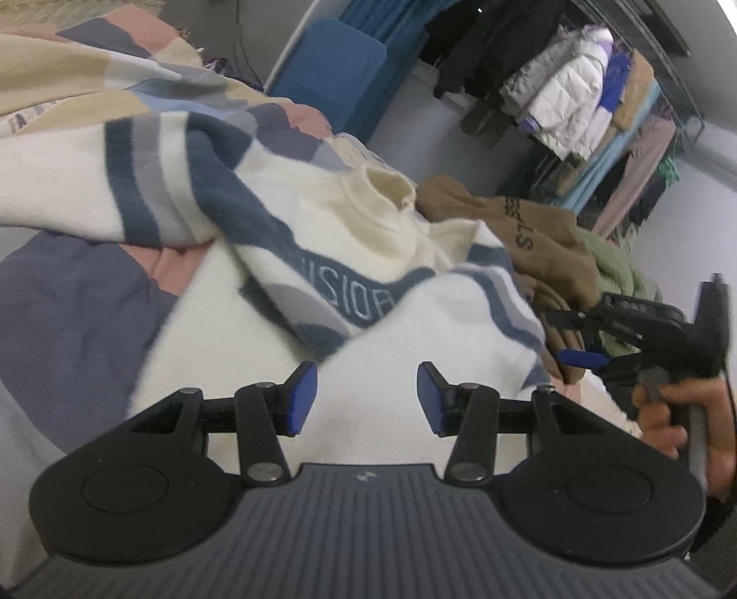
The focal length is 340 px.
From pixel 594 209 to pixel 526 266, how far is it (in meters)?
1.562

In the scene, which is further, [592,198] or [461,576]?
[592,198]

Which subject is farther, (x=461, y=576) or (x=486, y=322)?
(x=486, y=322)

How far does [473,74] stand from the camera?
1260 millimetres

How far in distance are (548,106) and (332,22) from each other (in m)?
1.024

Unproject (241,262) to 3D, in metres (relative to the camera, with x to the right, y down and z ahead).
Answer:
(-0.107, -0.023, 0.276)

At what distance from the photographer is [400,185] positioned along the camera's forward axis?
553 mm

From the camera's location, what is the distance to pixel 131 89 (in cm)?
37.2

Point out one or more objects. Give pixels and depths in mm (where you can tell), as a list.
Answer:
- patchwork quilt (69, 314)
- cream sweater (369, 221): 458 mm
- brown garment (544, 249): 621 mm

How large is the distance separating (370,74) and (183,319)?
147.2 centimetres

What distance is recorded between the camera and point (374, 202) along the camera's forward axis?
0.461 m

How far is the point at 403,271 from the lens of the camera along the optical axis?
1.480ft

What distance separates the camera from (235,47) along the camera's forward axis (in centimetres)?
117.4

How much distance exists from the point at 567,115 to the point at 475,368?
1.472m

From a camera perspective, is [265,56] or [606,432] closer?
[606,432]

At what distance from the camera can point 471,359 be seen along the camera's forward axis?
1.048 feet

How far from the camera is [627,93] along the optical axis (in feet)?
3.849

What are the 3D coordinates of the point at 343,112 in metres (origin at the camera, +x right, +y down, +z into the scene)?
(-0.114, -0.793, 1.392)
